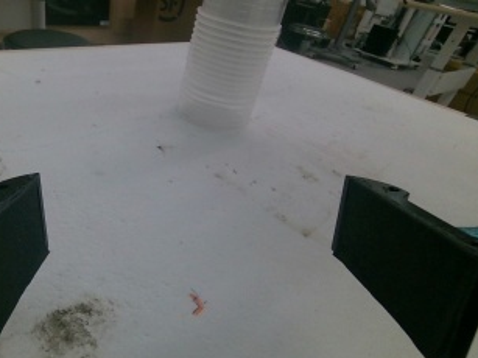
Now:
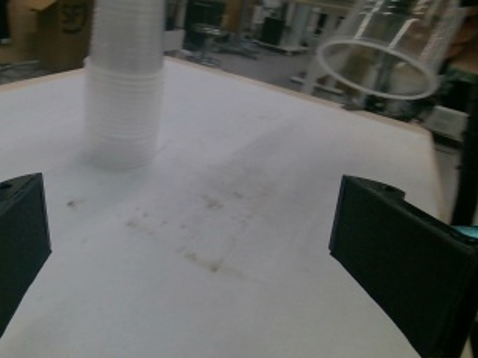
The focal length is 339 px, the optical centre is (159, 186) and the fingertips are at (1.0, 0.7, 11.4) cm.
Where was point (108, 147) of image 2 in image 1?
[204, 102]
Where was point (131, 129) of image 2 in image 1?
[232, 86]
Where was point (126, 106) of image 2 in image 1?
[232, 59]
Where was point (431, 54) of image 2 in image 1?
out of view
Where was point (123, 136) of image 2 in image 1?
[222, 91]
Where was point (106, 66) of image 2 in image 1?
[217, 12]
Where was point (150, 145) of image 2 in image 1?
[246, 111]
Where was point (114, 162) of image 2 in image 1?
[207, 119]
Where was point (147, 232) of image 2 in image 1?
[235, 187]
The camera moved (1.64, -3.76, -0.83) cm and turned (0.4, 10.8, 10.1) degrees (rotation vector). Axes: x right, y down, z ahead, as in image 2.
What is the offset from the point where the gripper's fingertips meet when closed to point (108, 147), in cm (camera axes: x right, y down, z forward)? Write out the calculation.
Same point in image 1: (204, 102)
Lens distortion: small
Without the rotation = (204, 102) rotated by (-0.4, -10.8, -10.1) degrees = (125, 104)
Parallax in y = 104 − 147 = -43 px
Pixels from centre = 104 − 186 = -82 px
Depth = (focal length × move down − pixels from centre × move ahead) / parallax = (339 × (-3.76) − (-82) × (-0.83)) / (-43) = (-1274.64 − 68.06) / (-43) = -1342.7 / (-43) = 31.2 cm
Right of the camera = (x − centre x) × depth / focal length = (108 − 159) × 31.2 / 339 = -4.7 cm
Down from the camera = (y − centre y) × depth / focal length = (147 − 186) × 31.2 / 339 = -3.6 cm
From the fingertips = (right, down, depth) − fingertips = (-4.7, -3.6, 31.2) − (1.0, 0.7, 11.4) = (-5.7, -4.3, 19.8) cm
Between the fingers? no
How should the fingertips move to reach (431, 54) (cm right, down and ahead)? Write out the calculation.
Same point in image 1: out of view, so can't triangulate
Depth by eye ≈ 20.4 cm
Right of the camera ≈ 16.6 cm
Down from the camera ≈ -8.1 cm
From the fingertips = (right, down, depth) − fingertips = (16.6, -8.1, 20.4) − (1.0, 0.7, 11.4) = (15.6, -8.8, 9.0) cm
Between the fingers? no
